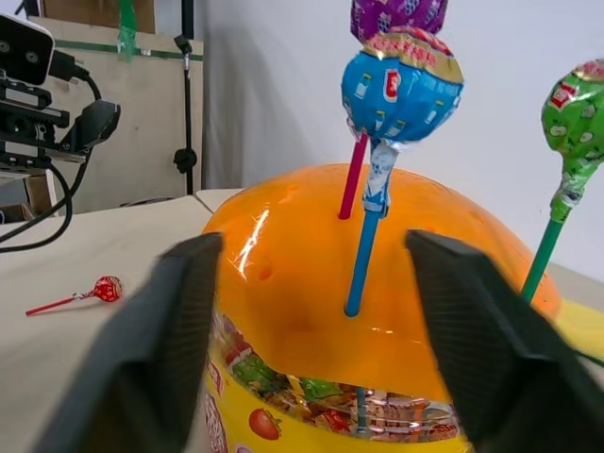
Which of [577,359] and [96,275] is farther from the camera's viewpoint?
[96,275]

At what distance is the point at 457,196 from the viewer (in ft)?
0.57

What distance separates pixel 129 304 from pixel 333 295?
0.07 m

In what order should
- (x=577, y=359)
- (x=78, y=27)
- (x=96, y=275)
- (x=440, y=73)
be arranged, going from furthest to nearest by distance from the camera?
(x=78, y=27) > (x=96, y=275) > (x=440, y=73) > (x=577, y=359)

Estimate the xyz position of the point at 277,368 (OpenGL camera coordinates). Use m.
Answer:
(-0.007, -0.049, -0.128)

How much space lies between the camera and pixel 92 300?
1.272ft

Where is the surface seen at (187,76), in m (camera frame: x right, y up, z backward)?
(-0.287, 0.390, -0.969)

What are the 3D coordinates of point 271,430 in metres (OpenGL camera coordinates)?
(-0.010, -0.077, -0.139)

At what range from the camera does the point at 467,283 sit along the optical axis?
7.1 cm

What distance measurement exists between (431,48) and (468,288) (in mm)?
65

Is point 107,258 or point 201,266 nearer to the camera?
point 201,266

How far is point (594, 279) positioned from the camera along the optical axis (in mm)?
522

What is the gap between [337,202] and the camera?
151 mm

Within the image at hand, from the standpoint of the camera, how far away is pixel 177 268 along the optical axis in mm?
77

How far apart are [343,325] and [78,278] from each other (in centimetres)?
39.6

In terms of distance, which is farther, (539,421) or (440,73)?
(440,73)

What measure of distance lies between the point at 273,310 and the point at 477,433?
7.4 centimetres

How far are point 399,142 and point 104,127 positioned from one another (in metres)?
0.18

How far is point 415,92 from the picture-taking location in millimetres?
96

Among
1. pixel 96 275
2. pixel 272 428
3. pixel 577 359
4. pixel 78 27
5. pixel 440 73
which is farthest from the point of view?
pixel 78 27

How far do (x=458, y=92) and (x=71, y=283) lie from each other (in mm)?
440

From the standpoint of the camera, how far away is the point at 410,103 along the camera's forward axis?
96mm

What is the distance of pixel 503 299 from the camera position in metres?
0.07
